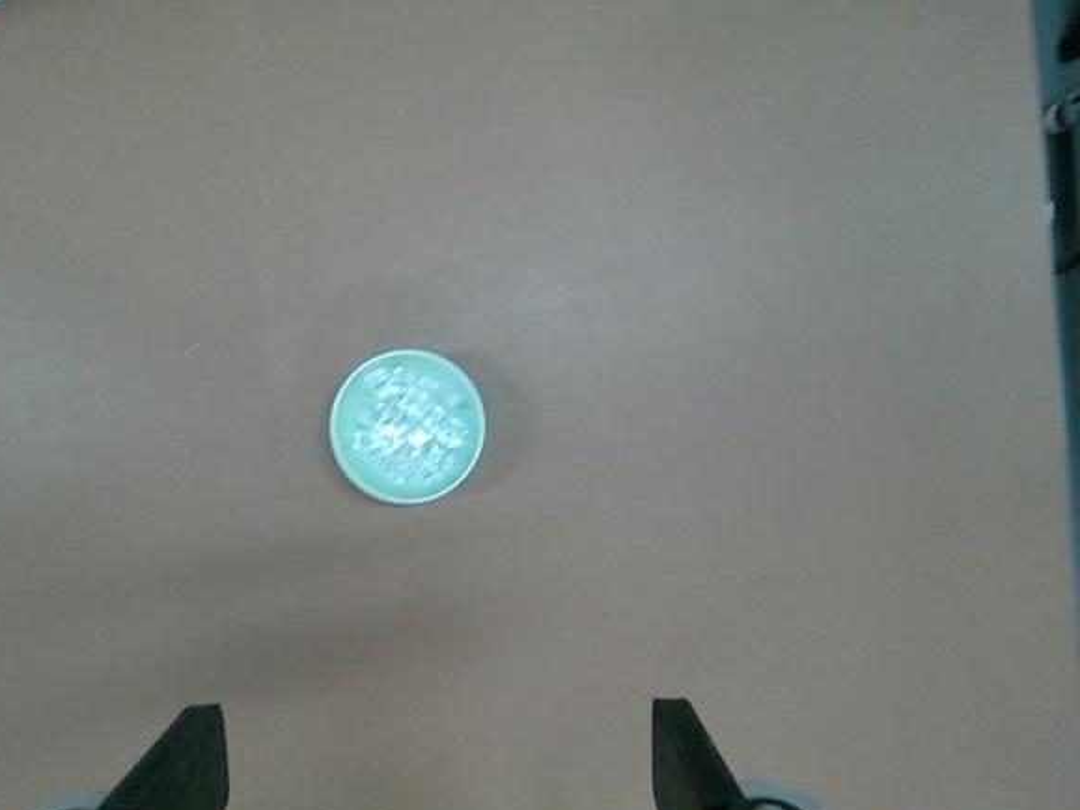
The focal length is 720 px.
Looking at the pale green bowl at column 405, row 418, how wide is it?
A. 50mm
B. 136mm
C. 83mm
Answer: B
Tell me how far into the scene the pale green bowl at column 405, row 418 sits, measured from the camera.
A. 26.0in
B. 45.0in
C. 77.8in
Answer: A
